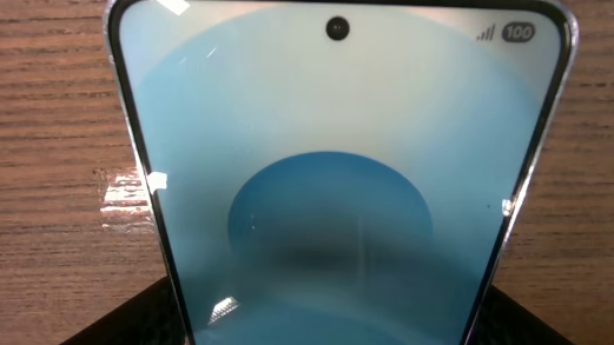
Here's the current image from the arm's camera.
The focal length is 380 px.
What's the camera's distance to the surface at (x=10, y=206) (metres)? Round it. 0.09 m from the camera.
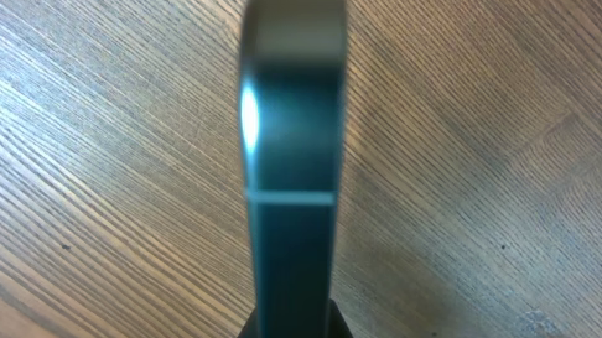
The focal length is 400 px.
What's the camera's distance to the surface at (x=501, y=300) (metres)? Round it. 0.26 m from the camera.
